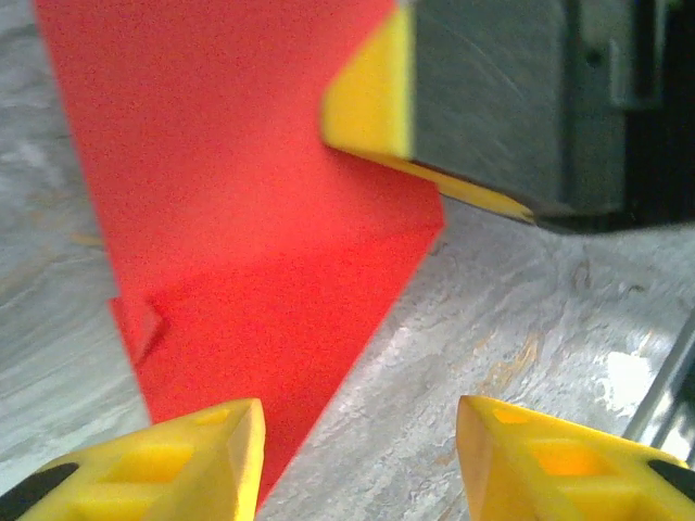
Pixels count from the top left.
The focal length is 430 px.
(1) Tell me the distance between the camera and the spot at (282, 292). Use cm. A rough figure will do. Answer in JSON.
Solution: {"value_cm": 13}
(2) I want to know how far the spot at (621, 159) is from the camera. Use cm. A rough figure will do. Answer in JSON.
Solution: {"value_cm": 9}
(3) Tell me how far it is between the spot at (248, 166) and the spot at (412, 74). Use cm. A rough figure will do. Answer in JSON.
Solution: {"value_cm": 6}
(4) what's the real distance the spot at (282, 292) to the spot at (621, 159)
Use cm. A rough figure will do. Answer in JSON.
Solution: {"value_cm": 9}
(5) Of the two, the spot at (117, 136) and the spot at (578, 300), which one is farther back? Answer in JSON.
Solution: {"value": "spot at (578, 300)"}
